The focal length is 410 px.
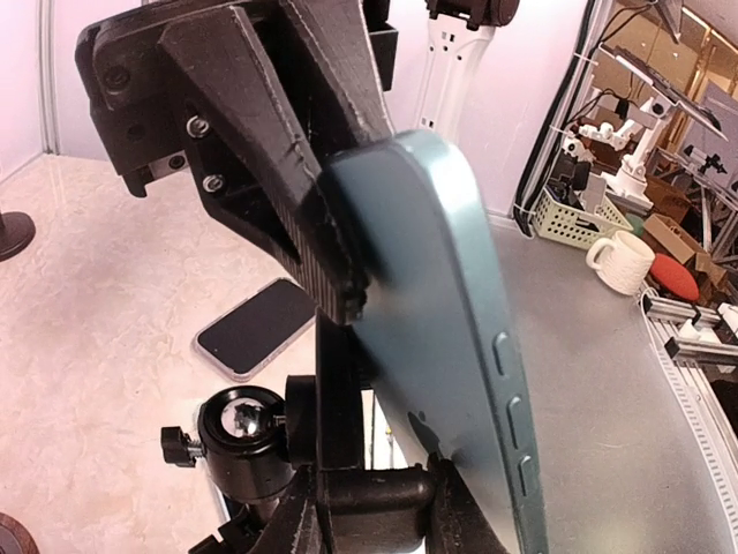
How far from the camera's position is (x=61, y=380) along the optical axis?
0.308m

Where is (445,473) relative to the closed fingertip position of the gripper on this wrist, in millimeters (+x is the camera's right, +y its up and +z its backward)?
(15, 9, 15)

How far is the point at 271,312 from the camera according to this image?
1.447 feet

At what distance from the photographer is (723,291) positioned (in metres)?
2.217

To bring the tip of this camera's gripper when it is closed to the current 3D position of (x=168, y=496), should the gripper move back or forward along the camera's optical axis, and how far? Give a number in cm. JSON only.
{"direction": "forward", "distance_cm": 17.0}

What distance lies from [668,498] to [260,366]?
488 mm

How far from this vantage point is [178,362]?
1.202 feet

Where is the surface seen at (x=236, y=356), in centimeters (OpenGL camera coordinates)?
(-13.1, -7.7, -38.3)

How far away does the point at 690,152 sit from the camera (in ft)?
10.272

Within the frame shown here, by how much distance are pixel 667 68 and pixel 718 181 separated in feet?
5.138

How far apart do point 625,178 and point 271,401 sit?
1347 mm

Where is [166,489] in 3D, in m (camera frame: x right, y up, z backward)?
(-0.163, -0.170, -0.268)

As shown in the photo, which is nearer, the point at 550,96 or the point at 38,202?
the point at 38,202

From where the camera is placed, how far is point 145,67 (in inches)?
3.35

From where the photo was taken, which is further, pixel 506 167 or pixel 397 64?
pixel 506 167

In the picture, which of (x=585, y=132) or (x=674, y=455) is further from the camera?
(x=585, y=132)

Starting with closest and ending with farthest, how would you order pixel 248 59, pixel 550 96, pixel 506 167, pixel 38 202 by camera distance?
pixel 248 59
pixel 38 202
pixel 550 96
pixel 506 167

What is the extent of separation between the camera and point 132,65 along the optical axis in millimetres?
83

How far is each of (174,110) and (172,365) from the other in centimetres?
33.1

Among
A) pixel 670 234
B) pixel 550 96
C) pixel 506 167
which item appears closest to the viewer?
pixel 550 96

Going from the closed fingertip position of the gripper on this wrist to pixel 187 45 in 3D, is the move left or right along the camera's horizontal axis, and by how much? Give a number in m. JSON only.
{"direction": "left", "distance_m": 0.043}

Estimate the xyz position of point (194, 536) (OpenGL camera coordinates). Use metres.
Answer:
(-0.133, -0.195, -0.245)

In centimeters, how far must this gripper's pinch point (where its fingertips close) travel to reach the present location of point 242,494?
5.7

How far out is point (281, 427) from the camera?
0.391 feet

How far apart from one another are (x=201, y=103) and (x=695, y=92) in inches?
226.68

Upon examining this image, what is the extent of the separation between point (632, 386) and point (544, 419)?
18.7 cm

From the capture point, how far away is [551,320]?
0.552m
